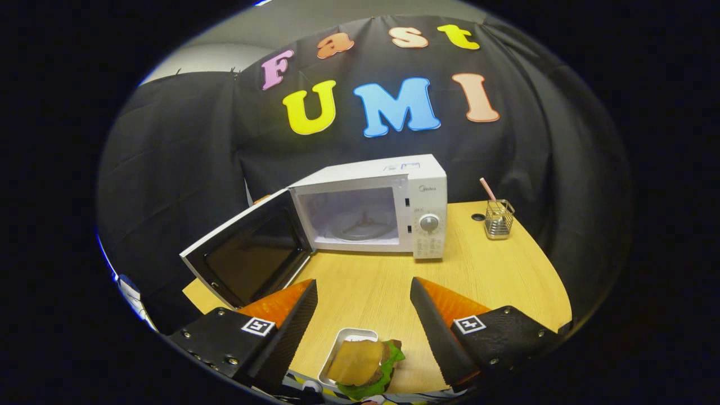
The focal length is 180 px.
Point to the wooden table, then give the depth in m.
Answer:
[495,270], 0.333 m

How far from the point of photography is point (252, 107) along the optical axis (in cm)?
82.3

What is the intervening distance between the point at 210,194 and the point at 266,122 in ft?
1.912

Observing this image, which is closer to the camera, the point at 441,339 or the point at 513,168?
the point at 441,339

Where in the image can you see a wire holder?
(498, 220)

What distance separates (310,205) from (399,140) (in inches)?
20.34

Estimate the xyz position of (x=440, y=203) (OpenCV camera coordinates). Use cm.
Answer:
(15.4, -1.3, 35.3)

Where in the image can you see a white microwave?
(394,210)

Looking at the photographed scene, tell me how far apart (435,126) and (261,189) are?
1046 millimetres

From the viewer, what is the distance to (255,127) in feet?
2.858

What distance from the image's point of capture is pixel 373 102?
0.698 m

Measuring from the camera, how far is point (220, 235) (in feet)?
0.840

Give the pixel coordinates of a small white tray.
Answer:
(328,368)

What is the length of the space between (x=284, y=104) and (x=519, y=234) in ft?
4.082

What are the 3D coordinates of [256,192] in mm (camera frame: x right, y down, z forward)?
(-696, -130, 1040)

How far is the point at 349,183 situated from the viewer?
0.404 meters

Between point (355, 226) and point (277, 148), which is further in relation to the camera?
point (277, 148)

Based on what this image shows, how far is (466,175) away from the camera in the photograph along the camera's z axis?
702mm

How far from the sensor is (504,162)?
2.021ft

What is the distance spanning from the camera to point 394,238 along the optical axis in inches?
19.30

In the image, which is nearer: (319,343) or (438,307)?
(438,307)
